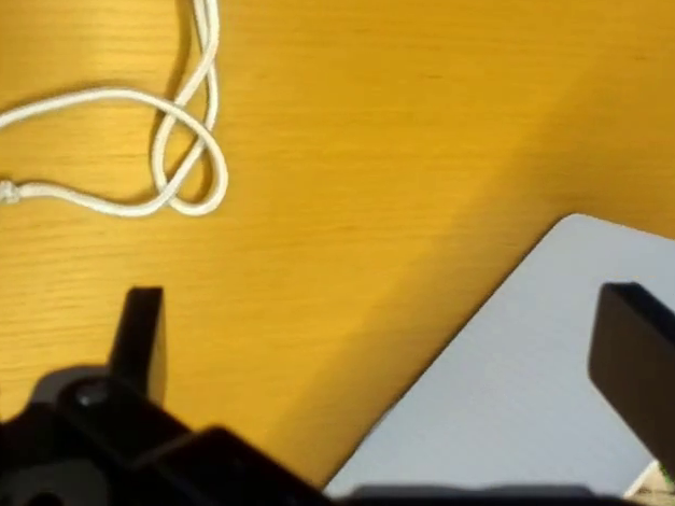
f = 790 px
Operator: Is the point at (318, 29) more distant from the camera than 0.9 m?
Robot: No.
Operator: What's the distance from my viewpoint to the point at (198, 279)? Reply in plain English.
Robot: 0.424 m.
Operator: Range to the point at (378, 308)? Reply in plain English.
Robot: It's about 0.479 m away.
Operator: For the log: distance between the point at (318, 29) and the point at (584, 41)? Reply in plain English.
Robot: They're about 0.172 m apart.
